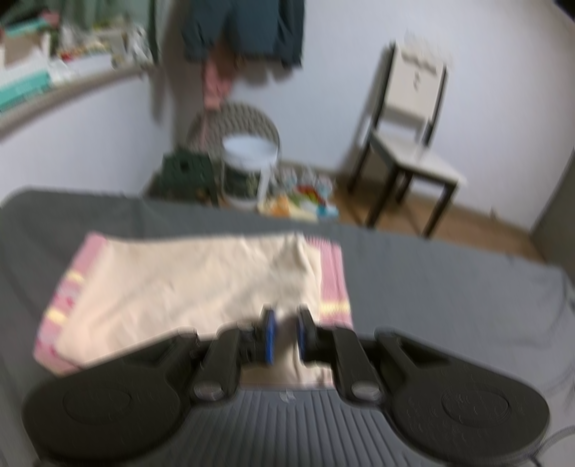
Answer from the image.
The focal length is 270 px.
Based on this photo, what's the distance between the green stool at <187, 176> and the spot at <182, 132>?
50.5 centimeters
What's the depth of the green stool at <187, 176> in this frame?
91.9 centimeters
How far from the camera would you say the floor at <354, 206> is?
136.4 centimeters
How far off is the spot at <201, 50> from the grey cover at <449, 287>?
87.4 centimeters
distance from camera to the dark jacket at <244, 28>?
65.7 centimeters
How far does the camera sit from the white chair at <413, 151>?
110.7 centimeters
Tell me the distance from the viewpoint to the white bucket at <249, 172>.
103.4 centimeters
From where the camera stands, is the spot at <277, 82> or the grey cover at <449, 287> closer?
the grey cover at <449, 287>
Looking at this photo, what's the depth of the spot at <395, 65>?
101.0 centimeters
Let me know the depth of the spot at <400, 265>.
31.6 centimeters
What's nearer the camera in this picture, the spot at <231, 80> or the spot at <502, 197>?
the spot at <231, 80>
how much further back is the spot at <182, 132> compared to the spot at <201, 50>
61.3 centimeters
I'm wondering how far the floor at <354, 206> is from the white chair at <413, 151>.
42.6 centimeters
